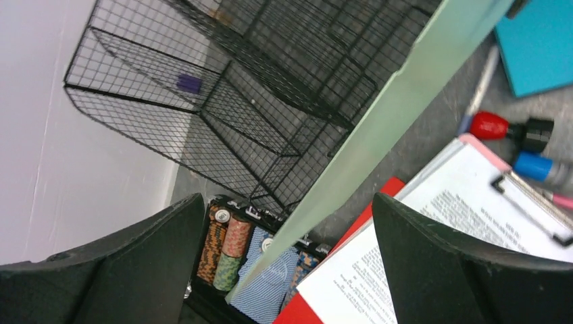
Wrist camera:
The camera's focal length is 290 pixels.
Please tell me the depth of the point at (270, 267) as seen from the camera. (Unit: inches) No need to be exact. 19
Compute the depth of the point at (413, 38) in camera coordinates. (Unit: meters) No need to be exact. 0.41
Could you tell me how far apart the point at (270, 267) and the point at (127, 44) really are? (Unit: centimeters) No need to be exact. 45
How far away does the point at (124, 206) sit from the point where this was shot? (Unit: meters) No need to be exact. 0.60
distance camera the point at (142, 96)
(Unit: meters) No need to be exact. 0.55
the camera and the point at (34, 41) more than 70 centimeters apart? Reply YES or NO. NO
